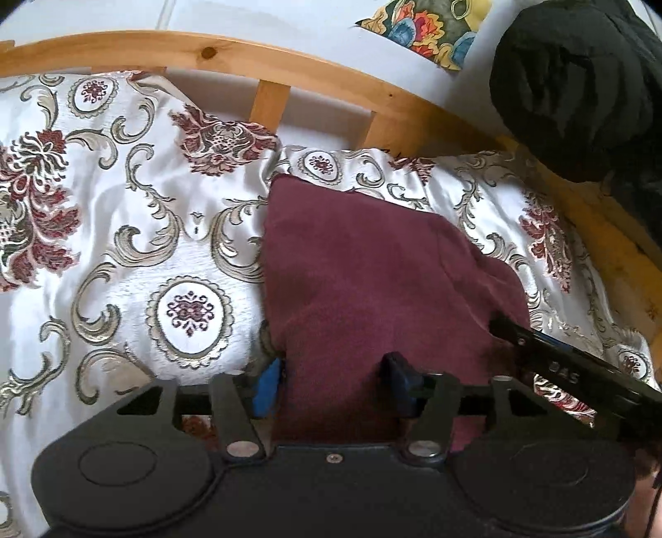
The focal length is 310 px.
Input: I'm wondering how far pixel [122, 346] is from pixel [201, 170]. [centimetres]
Output: Roughly 24.4 centimetres
Input: Could you estimate how far pixel [127, 193] is from the camera? [centimetres]
Output: Roughly 24.8 centimetres
Input: Estimate the distance that separates pixel [235, 34] and pixel [339, 135]. [centimetres]
Output: Roughly 24.9 centimetres
Input: depth of pixel [207, 365]
[centimetres]
Output: Roughly 18.7 centimetres
Input: Which is closest to the camera between pixel [122, 346] and pixel [201, 170]?
Output: Pixel [122, 346]
Input: Give me the direct distance from pixel [127, 193] to pixel [207, 365]. [centimetres]
Output: Roughly 19.9 centimetres
